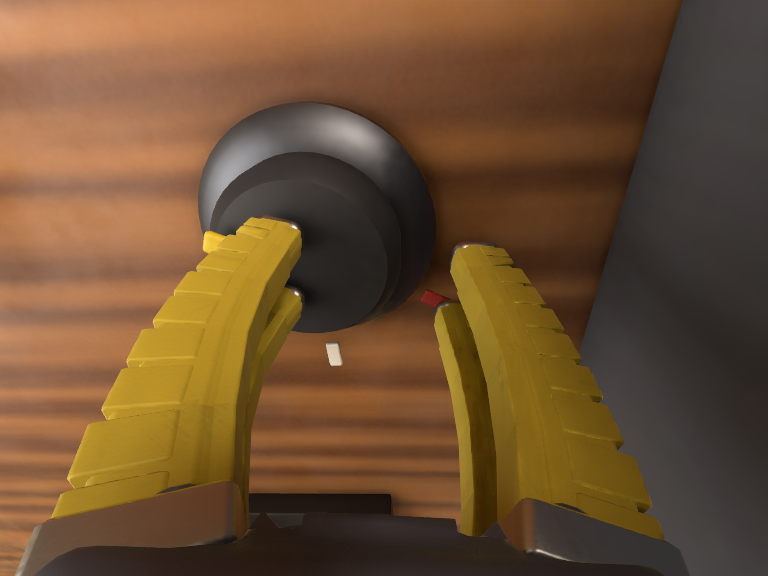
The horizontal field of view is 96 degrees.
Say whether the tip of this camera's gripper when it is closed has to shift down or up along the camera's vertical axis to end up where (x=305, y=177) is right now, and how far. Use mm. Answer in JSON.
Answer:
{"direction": "up", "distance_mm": 40}

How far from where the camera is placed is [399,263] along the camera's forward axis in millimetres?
158

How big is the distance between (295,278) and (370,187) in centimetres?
5.1

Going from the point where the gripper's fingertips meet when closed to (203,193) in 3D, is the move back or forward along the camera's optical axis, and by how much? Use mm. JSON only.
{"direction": "forward", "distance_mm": 19}

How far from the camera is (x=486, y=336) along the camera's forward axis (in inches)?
4.00

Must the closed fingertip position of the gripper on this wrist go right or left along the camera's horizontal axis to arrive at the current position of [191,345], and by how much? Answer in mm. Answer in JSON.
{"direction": "left", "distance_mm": 38}

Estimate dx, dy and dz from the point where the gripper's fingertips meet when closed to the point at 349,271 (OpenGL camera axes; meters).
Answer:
(-0.011, 0.004, -0.002)

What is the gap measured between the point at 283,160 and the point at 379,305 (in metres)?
0.076

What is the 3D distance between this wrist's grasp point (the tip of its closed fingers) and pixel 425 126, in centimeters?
7.6

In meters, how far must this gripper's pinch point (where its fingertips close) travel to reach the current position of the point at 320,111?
0.076

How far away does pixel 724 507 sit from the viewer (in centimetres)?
12.2

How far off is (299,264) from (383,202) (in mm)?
45

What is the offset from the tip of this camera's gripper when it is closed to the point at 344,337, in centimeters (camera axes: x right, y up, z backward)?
(-2.2, -3.6, -8.2)

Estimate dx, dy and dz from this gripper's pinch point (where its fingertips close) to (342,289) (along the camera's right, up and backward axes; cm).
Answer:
(-1.4, -0.3, -0.7)

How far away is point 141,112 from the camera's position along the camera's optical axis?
0.161 metres

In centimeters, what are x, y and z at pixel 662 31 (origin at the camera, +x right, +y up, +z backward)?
(11.1, 10.2, -13.7)

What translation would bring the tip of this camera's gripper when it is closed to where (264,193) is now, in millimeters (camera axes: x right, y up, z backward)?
(-43, 34, 12)

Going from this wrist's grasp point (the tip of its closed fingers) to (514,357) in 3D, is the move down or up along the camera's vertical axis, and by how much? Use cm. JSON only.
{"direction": "down", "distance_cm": 2.1}

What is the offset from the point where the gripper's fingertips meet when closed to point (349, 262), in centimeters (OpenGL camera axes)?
(-1.0, 0.8, 0.0)

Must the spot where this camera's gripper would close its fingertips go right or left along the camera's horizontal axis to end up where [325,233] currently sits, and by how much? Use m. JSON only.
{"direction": "left", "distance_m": 0.019}
